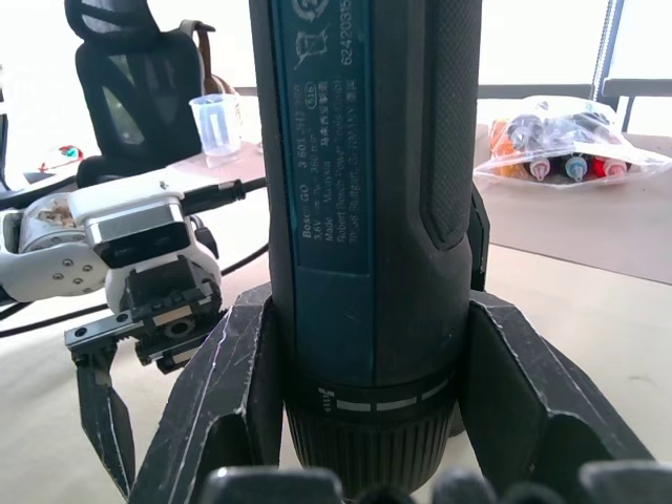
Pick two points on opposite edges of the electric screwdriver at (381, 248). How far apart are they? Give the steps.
Physical span ~ 3.4 cm
Opposite edges: (270, 248), (468, 248)
Span in pixels = 468 - 270 = 198 px
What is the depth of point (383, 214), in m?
0.062
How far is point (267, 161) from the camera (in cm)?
6.8
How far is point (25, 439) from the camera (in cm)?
25.0
